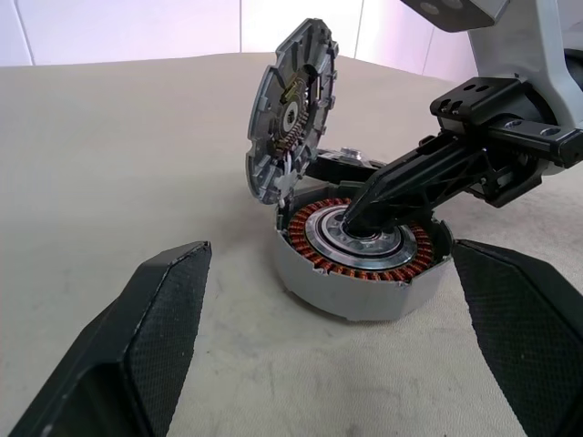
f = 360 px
Input: Depth reading at point x=262, y=195? Report lengths in centimeters. Tell me briefly.
Output: About 15.1 cm.
Input: how far away is point x=308, y=269 from the camera in this shot
Report lengths in centimeters. Answer in a sentence.
Output: It's roughly 15.0 cm from the lens.
Input: depth of point x=342, y=410
Report lengths in centimeters. Tell me briefly.
Output: 12.0 cm, roughly.
Input: If I drew a straight line from point x=493, y=255 to point x=342, y=410, how long would it be? Report lengths in centimeters. Tell me briefly.
Output: Close to 7.3 cm.
Input: Tell me the distance between the camera and point x=493, y=255. Report lengths in centimeters. Tell me briefly.
Output: Depth: 8.3 cm.
